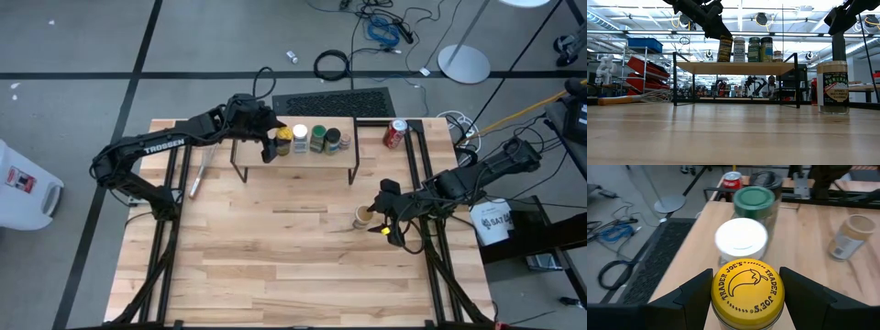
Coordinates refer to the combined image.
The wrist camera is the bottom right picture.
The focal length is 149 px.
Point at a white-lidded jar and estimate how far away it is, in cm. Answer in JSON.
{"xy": [740, 238], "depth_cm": 12.8}
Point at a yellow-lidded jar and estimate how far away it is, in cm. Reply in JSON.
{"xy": [747, 291], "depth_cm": 9.1}
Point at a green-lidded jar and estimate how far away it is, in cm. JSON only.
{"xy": [754, 200], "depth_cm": 15.8}
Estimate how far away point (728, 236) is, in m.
0.130
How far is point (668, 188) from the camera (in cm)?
215.2
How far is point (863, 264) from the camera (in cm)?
38.0
